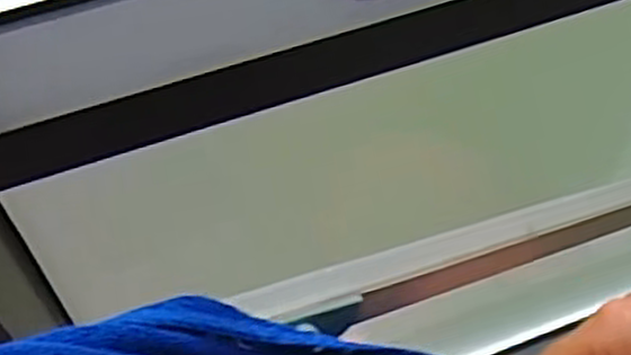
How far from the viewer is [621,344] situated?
0.278m

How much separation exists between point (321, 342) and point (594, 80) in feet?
2.513

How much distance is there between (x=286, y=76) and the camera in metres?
0.525

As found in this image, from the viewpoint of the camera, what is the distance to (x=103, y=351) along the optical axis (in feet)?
0.731

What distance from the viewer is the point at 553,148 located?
1002mm

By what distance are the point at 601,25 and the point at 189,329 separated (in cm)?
77.8

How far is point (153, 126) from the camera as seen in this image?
0.501 m

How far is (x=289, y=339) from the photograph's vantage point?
247 mm

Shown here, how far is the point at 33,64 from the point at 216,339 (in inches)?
10.13

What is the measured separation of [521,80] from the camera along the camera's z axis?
990mm

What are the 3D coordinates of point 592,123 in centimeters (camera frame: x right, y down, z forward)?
(32.3, -6.4, 95.5)

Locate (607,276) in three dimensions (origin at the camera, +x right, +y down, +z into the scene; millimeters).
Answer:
(360, 121, 1017)

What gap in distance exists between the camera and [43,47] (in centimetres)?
44.2

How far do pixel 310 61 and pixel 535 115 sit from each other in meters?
0.545

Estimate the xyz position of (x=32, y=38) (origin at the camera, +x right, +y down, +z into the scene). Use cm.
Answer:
(-15.1, -7.4, 44.1)

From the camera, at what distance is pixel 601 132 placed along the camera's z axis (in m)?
0.955
